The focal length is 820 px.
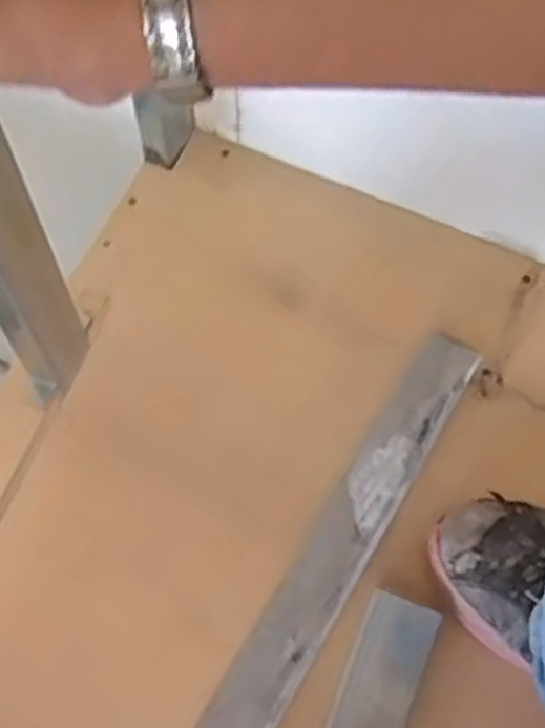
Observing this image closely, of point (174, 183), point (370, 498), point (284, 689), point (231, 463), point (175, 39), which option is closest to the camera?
point (175, 39)

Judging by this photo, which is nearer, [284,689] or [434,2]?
[434,2]

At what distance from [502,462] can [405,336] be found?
131 millimetres

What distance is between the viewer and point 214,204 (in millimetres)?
756

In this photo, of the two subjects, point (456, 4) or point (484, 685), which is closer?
point (456, 4)

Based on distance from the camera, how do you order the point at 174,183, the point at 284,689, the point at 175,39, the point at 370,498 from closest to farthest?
the point at 175,39 < the point at 284,689 < the point at 370,498 < the point at 174,183

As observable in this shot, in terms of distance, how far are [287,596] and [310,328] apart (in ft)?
0.776

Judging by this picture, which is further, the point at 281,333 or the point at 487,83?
the point at 281,333

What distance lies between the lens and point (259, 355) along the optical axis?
2.295 ft

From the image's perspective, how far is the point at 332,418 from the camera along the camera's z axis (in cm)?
69.2

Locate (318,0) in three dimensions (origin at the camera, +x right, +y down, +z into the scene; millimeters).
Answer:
(17, -136, 343)

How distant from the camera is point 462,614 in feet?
1.922

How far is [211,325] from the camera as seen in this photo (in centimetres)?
70.6

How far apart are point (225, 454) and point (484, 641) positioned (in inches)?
9.71

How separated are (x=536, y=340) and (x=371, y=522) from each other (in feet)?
0.701

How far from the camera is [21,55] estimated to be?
334mm

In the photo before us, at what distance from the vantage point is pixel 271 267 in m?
0.726

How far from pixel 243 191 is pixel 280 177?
0.036 m

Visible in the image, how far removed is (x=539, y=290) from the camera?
717mm

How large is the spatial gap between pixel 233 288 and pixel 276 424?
0.411 ft

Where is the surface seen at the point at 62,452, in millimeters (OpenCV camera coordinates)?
(-166, 71, 638)

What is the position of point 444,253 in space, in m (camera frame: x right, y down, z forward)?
(0.145, -0.089, 0.729)

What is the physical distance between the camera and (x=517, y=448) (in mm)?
670
